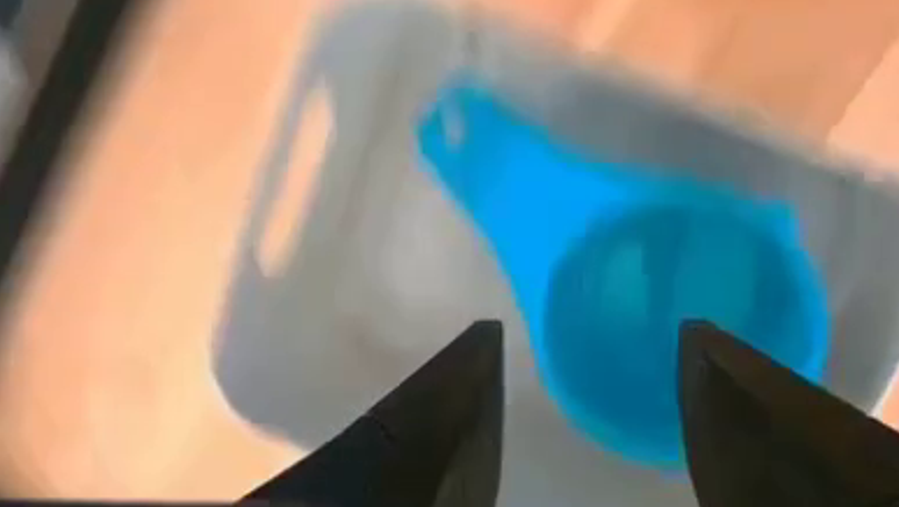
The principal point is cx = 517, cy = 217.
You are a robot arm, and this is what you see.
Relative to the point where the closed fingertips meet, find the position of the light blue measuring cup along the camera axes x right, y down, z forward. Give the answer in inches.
[1.1, -0.3, 4.9]
